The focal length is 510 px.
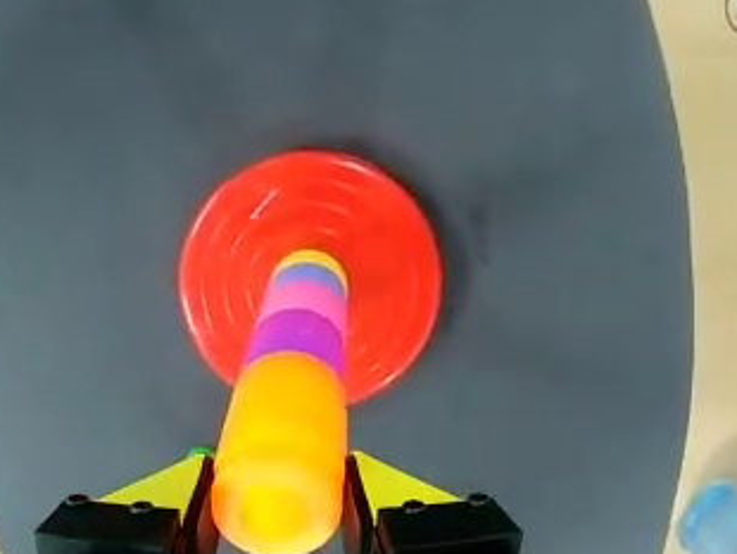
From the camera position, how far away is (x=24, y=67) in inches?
11.60

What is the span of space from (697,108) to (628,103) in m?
1.05

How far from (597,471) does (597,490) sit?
2.0 centimetres

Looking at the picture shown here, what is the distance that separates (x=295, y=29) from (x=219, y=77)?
6.1 centimetres

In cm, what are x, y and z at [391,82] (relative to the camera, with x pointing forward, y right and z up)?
(31.5, 1.7, 12.8)

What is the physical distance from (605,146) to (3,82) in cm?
45.7

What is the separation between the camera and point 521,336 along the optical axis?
0.35 metres

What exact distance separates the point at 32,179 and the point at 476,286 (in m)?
0.33

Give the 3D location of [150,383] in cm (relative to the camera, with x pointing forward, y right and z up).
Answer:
(33.8, -15.7, -7.9)

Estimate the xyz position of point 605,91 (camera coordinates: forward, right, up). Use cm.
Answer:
(32.1, 17.6, 13.3)

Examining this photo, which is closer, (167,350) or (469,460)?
(167,350)

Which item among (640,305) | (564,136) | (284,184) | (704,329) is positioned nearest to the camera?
(284,184)

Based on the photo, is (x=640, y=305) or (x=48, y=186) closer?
(x=48, y=186)

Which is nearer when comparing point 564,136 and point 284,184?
point 284,184

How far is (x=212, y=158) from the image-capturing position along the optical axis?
316 mm

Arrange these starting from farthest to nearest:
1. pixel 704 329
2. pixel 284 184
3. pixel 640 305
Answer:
pixel 704 329 > pixel 640 305 > pixel 284 184

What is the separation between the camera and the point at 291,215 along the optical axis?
0.992 ft

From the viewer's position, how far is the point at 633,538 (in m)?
0.38

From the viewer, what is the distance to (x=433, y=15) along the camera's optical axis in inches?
12.12

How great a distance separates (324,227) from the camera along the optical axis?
304 mm

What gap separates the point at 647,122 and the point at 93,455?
50.5 cm

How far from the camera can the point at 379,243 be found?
12.12 inches

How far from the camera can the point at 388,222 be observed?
306 mm
